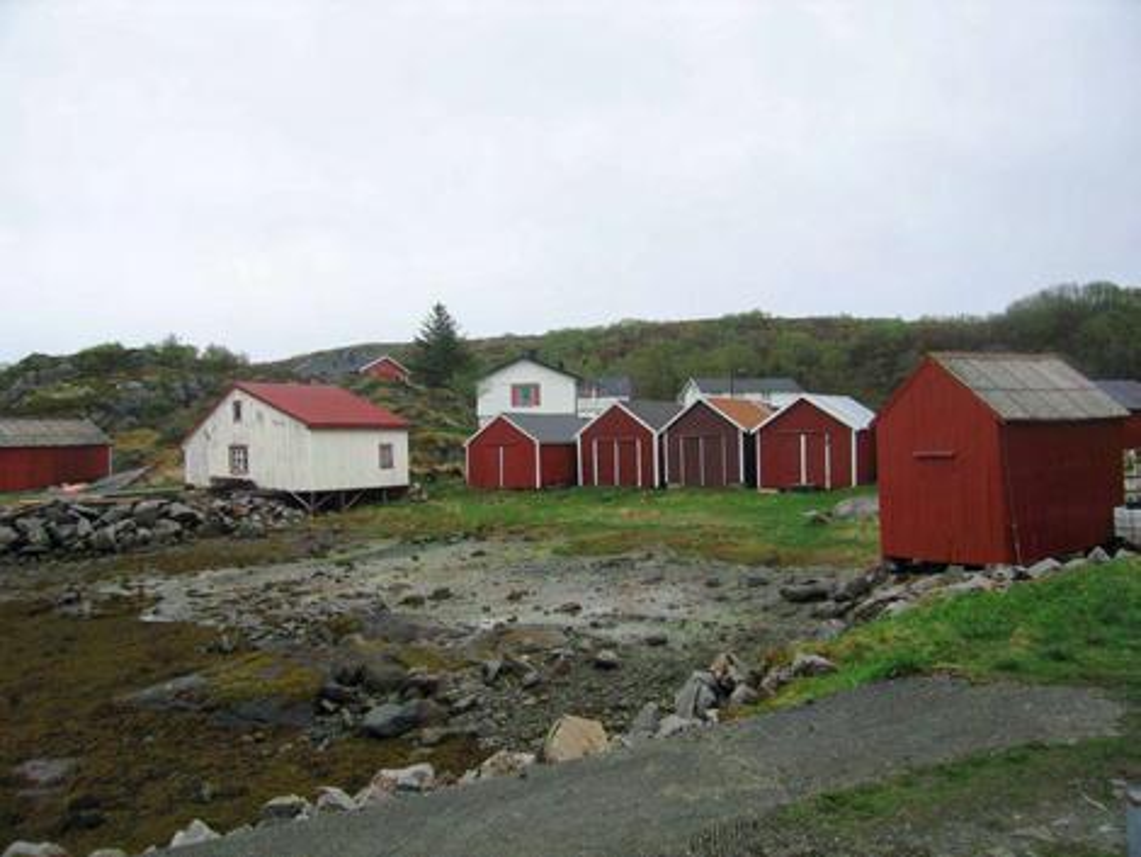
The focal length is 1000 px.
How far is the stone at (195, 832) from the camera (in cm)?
816.4
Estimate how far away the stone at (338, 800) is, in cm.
864.5
